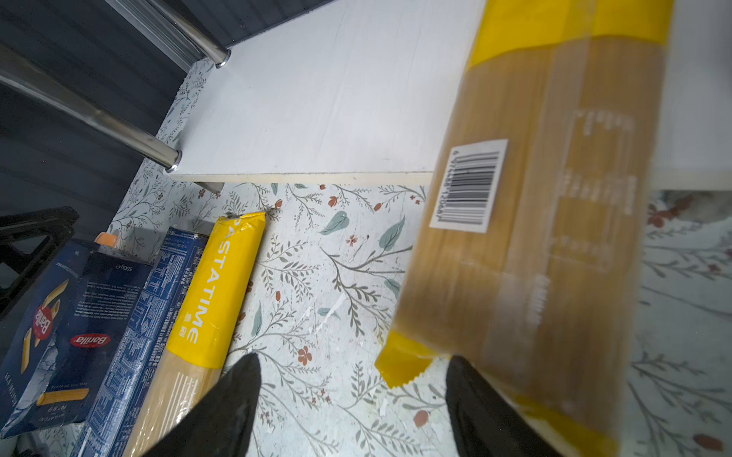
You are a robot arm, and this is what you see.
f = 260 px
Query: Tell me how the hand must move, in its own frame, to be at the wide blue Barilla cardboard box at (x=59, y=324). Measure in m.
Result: Left 0.35 m, down 0.15 m, forward 0.16 m
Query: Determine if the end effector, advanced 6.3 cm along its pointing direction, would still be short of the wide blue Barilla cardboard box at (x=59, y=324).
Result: Yes
